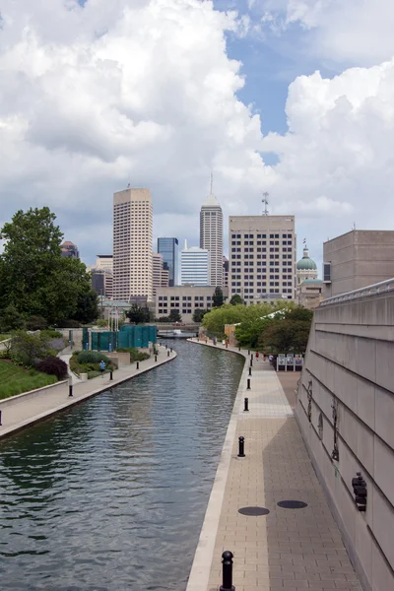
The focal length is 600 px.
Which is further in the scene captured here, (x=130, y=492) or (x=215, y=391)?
(x=215, y=391)

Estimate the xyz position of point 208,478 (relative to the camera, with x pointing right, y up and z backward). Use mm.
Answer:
(352, -5683, -18781)

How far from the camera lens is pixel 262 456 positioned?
69.6 feet

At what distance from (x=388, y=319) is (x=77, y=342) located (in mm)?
63081

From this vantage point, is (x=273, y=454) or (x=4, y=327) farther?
(x=4, y=327)

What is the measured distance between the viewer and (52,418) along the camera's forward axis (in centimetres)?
2981

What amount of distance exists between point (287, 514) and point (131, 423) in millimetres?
14769

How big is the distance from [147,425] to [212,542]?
15708 millimetres

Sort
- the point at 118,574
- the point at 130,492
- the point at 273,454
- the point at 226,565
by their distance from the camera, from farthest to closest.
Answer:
the point at 273,454 > the point at 130,492 > the point at 118,574 > the point at 226,565

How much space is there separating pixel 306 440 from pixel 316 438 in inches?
138

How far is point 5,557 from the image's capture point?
12.6 m

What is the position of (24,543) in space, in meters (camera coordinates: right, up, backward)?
(-3.83, -5.49, -13.38)

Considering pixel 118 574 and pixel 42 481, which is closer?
pixel 118 574

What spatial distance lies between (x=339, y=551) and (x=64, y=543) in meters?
5.95

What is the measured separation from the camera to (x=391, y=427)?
9000 millimetres

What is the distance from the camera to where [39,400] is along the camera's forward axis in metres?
34.4

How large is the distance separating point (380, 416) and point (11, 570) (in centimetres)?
778

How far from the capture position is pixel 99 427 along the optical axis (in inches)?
1077

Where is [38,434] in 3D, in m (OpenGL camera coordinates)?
(-6.68, -5.89, -25.52)

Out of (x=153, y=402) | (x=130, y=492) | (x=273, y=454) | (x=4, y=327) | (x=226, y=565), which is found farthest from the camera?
(x=4, y=327)

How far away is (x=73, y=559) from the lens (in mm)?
12461

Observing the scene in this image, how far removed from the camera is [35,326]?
211 ft

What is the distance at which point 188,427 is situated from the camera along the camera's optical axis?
89.8 ft
